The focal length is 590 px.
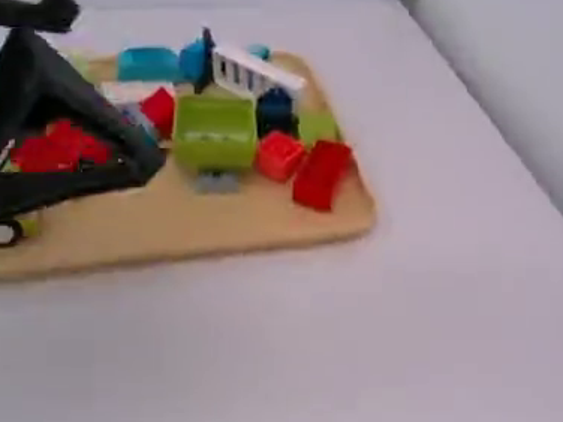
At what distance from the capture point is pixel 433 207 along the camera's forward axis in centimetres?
49.8

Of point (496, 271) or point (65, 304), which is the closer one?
point (65, 304)

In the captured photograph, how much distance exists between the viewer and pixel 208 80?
59.2 centimetres

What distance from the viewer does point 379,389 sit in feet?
1.19

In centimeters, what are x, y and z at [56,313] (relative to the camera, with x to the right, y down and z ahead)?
(-15.0, 6.8, 38.7)

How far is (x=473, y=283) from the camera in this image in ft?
1.44

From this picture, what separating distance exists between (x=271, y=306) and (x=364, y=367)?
77 mm

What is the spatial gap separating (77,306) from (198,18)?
0.42m

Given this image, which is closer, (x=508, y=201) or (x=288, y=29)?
(x=508, y=201)

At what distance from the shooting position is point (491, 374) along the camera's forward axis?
1.246ft

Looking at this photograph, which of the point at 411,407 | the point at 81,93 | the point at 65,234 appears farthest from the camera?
the point at 65,234

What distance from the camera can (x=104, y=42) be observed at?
64.8cm

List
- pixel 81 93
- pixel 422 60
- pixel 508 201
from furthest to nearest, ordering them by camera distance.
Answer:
1. pixel 422 60
2. pixel 508 201
3. pixel 81 93

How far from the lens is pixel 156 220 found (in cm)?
45.4

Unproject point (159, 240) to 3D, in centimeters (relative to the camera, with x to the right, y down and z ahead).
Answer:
(-9.1, 2.2, 44.0)

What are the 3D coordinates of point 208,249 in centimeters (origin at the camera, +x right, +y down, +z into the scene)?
(-5.3, 2.8, 42.9)

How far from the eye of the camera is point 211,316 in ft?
1.30

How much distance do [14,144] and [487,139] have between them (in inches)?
19.71

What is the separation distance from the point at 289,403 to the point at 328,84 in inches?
14.54

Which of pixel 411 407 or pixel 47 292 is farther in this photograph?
pixel 47 292

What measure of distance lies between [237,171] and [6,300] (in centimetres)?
20.0

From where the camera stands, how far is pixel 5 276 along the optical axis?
40.1 centimetres

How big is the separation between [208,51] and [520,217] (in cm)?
32.4
